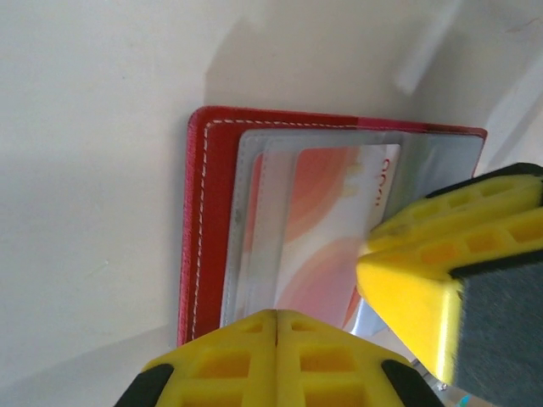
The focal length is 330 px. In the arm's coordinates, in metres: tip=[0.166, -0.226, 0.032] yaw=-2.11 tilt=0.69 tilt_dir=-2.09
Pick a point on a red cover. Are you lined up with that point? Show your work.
Red cover: at (217, 127)
Spot straight below the gripper: (256, 307)
Error right in the picture ≈ -0.007 m
Error up in the picture ≈ 0.055 m
Picture right, in the arm's axes = (cos(yaw), sin(yaw)) = (cos(-2.11), sin(-2.11)) = (-0.513, -0.858)
Picture up, in the arm's axes = (-sin(yaw), cos(yaw)) = (0.858, -0.513)
Move = error right * picture right + error up * picture up = -0.007 * (-0.513, -0.858) + 0.055 * (0.858, -0.513) = (0.051, -0.022) m
Target = tip + move = (0.166, -0.226) + (0.051, -0.022) = (0.217, -0.248) m
Length of the move = sqrt(0.051^2 + (-0.022)^2) = 0.056 m
Lined up (within 0.02 m)? 0.056 >= 0.02, so no
